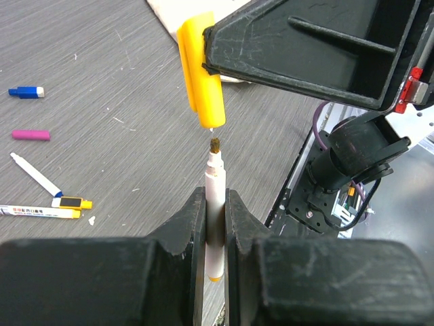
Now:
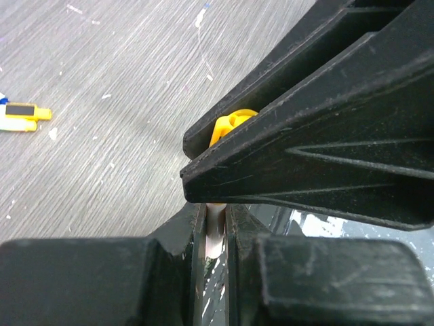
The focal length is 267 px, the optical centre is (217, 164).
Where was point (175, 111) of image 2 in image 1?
hidden
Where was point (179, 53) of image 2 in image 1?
[195, 154]
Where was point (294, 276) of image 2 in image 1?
on the gripper
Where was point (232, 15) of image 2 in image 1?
[240, 121]
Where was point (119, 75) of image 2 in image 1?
[147, 171]
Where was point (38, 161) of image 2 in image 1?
hidden
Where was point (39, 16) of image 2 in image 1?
[92, 126]
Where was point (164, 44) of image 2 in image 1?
[184, 146]
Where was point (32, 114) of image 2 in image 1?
[78, 205]
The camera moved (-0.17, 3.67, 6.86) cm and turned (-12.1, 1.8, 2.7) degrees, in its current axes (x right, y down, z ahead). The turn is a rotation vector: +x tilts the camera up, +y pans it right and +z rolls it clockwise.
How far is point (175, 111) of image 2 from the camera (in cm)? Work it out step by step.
Match in image 1: hidden, so can't triangulate
Depth ≈ 30.3 cm
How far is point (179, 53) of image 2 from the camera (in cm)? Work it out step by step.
Match in image 1: (195, 154)
Lens distortion: small
Corrected for the turn = (195, 154) rotated by (12.1, -1.8, -2.7) degrees = (184, 97)
Disparity in y = 97 − 53 = 44 px
Pixels from centre = 97 − 164 = -67 px
Depth = (focal length × move down − pixels from centre × move ahead) / disparity = (267 × 3.67 − (-67) × 6.86) / 44 = (979.89 − (-459.62)) / 44 = 1439.51 / 44 = 32.7 cm
